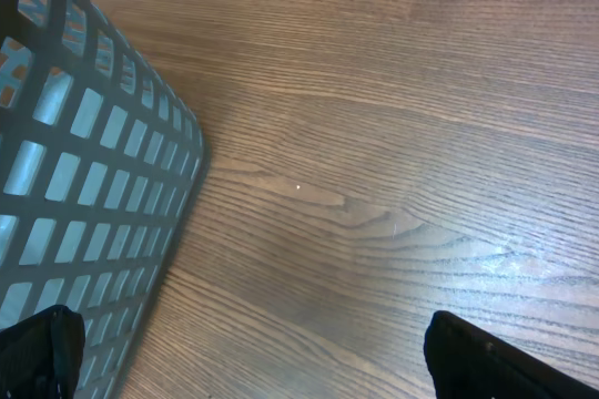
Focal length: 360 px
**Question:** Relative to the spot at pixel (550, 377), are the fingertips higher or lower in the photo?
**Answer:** higher

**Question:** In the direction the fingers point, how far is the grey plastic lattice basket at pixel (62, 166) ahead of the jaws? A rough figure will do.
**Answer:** 0.10 meters

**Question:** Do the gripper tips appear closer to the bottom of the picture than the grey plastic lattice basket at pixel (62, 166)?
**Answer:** yes

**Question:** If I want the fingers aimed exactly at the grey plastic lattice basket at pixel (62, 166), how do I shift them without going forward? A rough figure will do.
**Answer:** 0.10 meters left and 0.01 meters up

